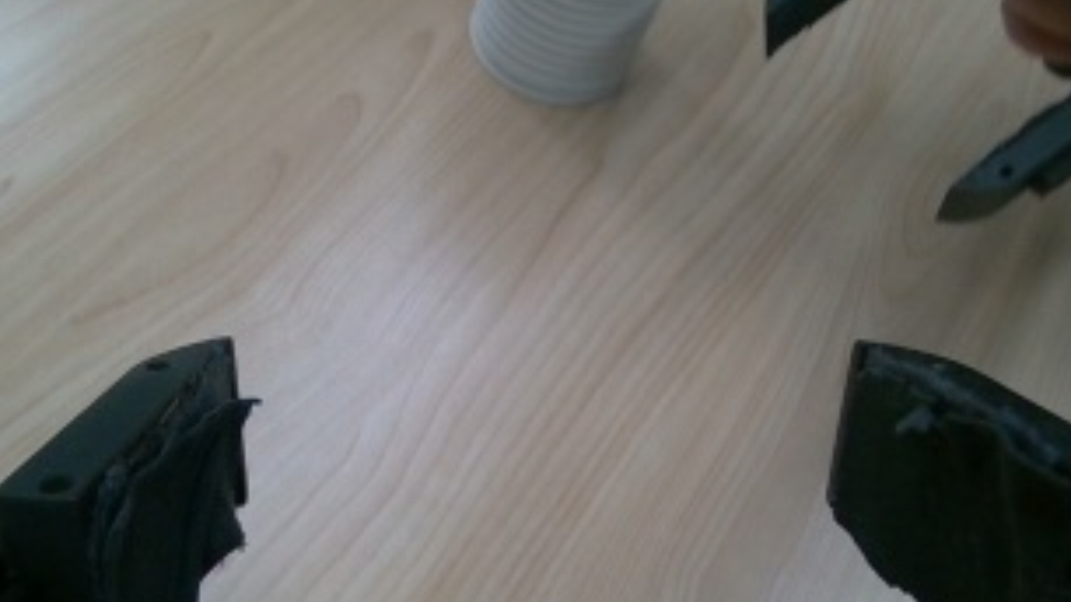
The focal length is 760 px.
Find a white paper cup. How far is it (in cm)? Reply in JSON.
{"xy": [568, 1], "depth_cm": 28.1}
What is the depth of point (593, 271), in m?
0.293
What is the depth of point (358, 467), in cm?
24.6
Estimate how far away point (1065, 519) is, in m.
0.064
